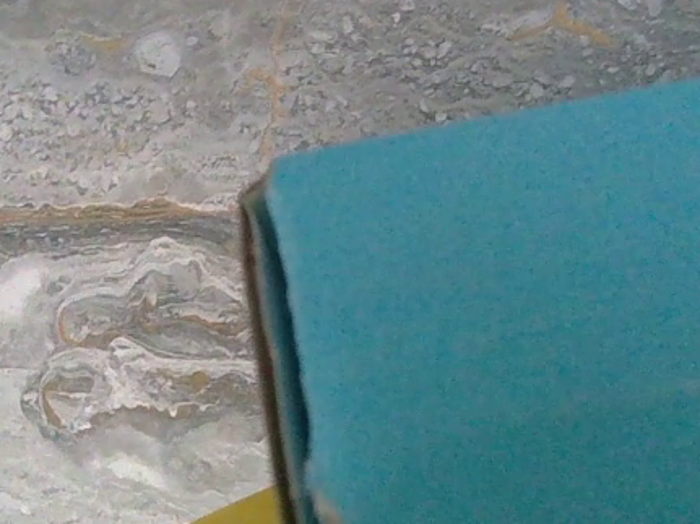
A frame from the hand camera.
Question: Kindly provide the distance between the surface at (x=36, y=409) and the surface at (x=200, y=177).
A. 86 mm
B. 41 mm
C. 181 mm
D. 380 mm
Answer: A. 86 mm

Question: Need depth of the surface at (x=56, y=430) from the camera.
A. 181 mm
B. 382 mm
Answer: A. 181 mm

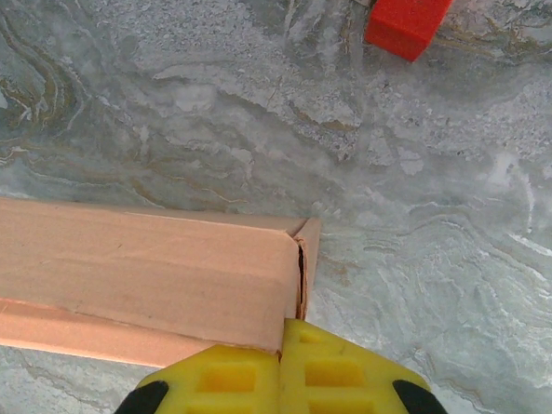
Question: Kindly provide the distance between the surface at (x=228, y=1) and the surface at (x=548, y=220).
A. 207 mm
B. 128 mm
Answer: A. 207 mm

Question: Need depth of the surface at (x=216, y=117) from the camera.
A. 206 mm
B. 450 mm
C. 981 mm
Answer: A. 206 mm

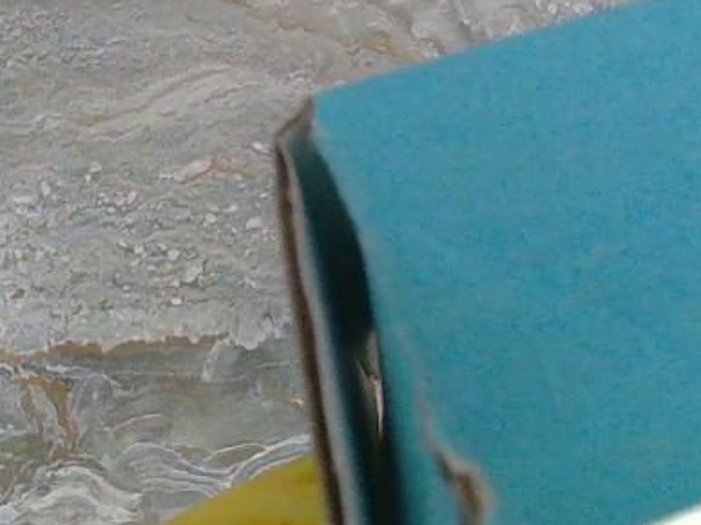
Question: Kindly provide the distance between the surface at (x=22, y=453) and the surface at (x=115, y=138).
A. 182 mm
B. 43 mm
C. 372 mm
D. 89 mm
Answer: D. 89 mm

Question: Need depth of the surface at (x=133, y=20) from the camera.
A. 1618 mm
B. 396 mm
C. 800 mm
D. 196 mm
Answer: D. 196 mm

